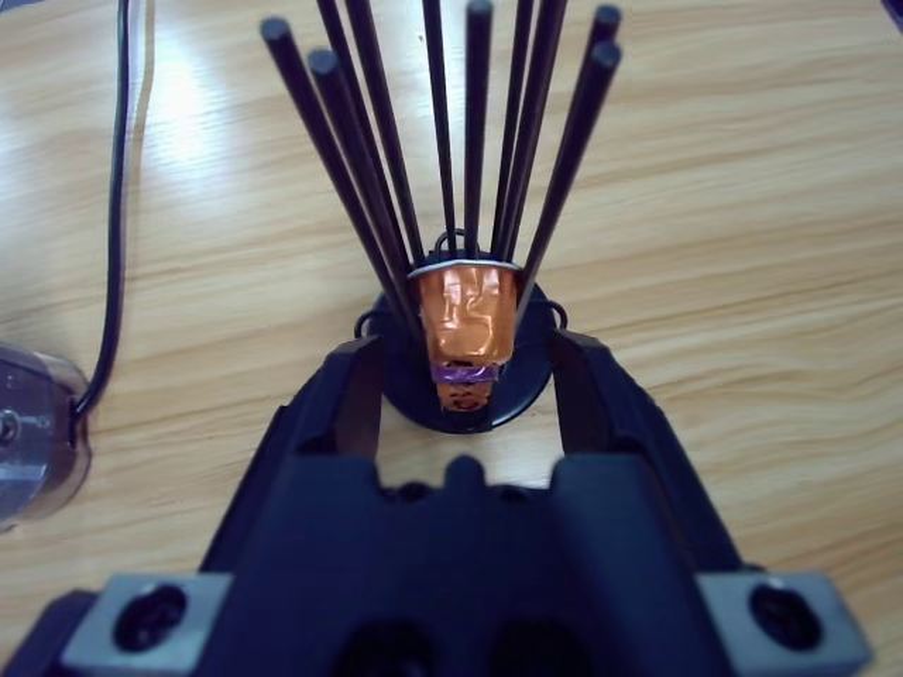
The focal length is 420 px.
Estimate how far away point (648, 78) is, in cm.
28.7
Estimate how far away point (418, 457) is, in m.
0.231
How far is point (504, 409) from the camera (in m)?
0.229
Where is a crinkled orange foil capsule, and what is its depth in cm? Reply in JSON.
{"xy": [469, 296], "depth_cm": 10.5}
